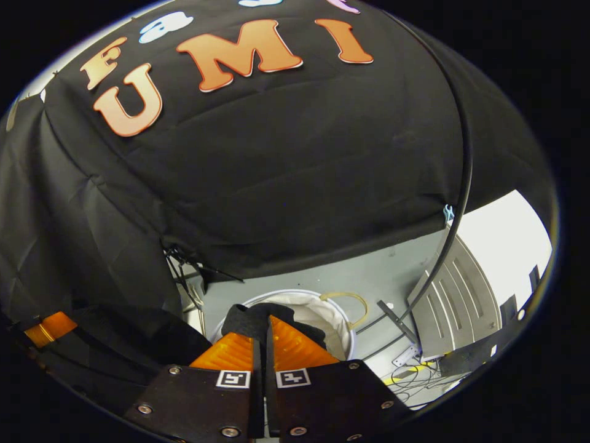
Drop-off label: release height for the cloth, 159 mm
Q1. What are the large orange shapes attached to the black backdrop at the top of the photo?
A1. Decorative letters

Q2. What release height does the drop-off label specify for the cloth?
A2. 159 mm

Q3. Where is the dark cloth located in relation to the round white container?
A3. The dark cloth is held above the opening of the round white container.

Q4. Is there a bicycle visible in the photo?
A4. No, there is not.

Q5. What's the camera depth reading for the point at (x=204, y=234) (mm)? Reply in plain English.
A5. That's 913 mm.

